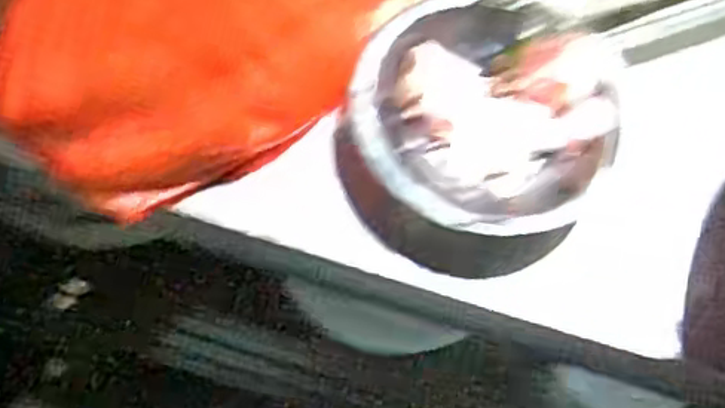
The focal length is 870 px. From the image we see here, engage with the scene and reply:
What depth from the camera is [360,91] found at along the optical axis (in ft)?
1.74

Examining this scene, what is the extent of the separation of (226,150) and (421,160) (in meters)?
0.12

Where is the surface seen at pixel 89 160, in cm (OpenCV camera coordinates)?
(-15.4, -2.6, 50.2)

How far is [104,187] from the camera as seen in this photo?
0.51 m

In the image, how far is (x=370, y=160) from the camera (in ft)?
1.72

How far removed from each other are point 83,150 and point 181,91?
0.07 m

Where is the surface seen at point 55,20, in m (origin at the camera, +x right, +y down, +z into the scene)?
(-0.161, -0.098, 0.460)

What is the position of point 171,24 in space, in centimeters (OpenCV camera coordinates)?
(-10.3, -9.9, 47.1)

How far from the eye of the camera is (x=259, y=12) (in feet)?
1.64

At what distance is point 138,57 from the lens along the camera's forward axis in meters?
0.47

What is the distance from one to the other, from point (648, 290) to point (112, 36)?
0.36m

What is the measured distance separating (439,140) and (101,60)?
212 millimetres

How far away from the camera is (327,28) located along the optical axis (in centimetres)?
53.8

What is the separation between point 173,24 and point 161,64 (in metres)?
0.02

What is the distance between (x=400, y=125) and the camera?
566 mm

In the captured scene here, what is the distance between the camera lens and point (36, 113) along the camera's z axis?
1.569 ft

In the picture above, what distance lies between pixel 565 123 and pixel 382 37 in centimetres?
13.0

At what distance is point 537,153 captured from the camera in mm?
560
